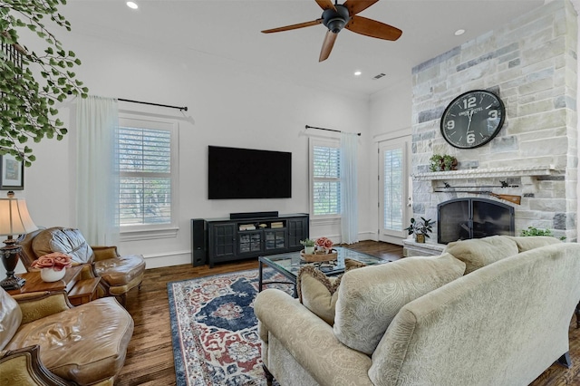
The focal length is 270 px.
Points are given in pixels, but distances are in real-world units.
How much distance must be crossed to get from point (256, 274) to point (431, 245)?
2.67 m

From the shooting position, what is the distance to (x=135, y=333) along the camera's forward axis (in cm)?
225

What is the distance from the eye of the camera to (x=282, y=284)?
10.9 ft

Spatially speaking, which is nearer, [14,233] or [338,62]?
[14,233]

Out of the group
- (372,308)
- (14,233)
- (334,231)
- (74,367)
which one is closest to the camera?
(372,308)

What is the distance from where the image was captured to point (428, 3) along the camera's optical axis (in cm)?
312

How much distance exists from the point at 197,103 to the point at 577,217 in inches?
206

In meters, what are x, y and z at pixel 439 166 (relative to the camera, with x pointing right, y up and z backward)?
(2.27, 0.40, -4.10)

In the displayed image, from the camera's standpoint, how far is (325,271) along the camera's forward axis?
2.48 m

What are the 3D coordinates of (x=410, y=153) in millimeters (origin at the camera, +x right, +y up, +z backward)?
(2335, 761, -5227)

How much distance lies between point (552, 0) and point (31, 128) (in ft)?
15.7

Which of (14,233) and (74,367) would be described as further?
(14,233)

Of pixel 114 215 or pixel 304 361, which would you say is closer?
pixel 304 361

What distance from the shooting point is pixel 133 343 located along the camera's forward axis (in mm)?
2113

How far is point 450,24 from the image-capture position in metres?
3.50

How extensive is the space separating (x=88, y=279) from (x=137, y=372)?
1.00 meters

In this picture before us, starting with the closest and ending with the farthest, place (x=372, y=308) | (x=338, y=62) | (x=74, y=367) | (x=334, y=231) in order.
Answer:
(x=372, y=308) < (x=74, y=367) < (x=338, y=62) < (x=334, y=231)

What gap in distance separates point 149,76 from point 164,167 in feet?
4.40

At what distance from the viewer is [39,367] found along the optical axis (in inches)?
44.1

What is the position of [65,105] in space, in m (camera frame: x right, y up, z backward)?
(-2.87, 1.12, -3.46)

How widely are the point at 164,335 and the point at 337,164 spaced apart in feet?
14.4

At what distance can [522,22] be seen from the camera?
3.33m

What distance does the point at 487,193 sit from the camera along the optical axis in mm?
3650
